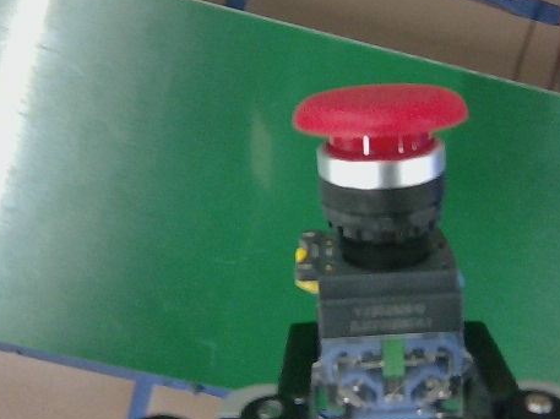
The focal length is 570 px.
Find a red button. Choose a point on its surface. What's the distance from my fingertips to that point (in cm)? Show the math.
Where the fingertips would meet: at (386, 355), depth ≈ 16.0 cm
Red button: at (389, 120), depth ≈ 12.5 cm
Forward = object depth - fingertip depth = 12.5 - 16.0 = -3.5 cm
Right of the fingertips ≈ -0.2 cm
Down from the fingertips ≈ -6.4 cm
Straight-line distance = sqrt(forward^2 + right^2 + down^2) = sqrt((-3.5)^2 + (-0.2)^2 + (-6.4)^2) = 7.3 cm
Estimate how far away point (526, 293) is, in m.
0.23
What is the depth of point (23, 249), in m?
0.22
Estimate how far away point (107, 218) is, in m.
0.22
